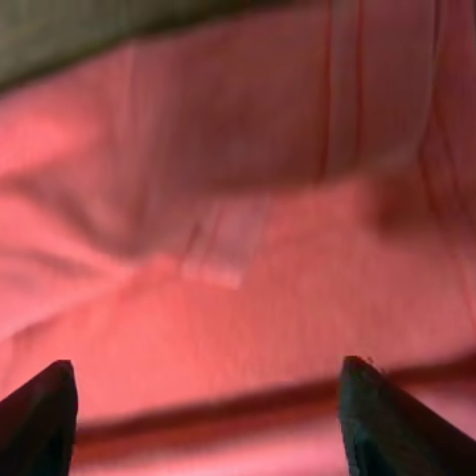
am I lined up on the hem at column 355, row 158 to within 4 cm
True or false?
false
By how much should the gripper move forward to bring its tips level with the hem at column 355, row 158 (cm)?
about 4.4 cm
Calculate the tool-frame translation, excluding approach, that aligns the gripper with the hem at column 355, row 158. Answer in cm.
4.1 cm right and 4.2 cm up
